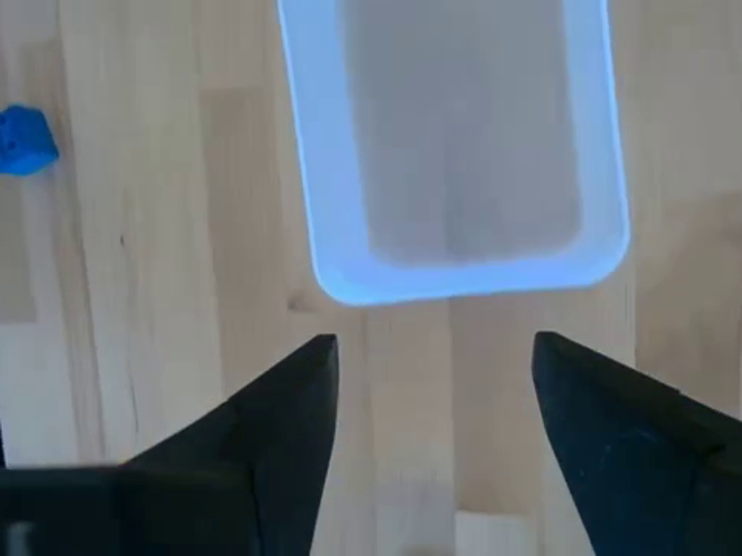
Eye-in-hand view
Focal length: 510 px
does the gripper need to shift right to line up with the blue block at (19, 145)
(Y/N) N.
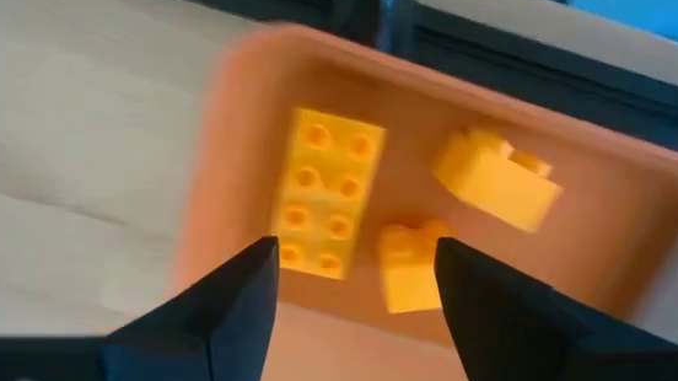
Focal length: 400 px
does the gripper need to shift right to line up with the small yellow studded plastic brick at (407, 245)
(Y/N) Y.
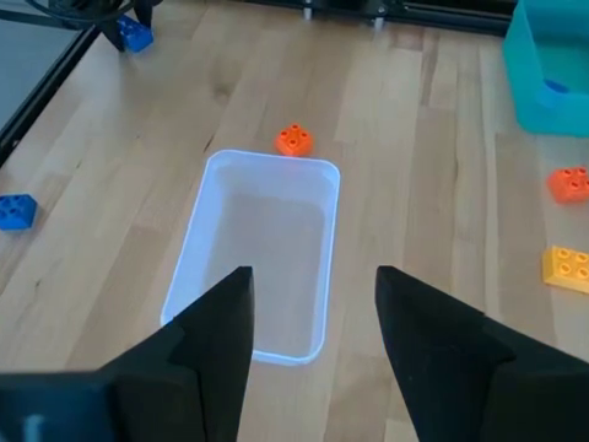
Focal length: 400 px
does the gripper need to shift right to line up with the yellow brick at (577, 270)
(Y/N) Y.
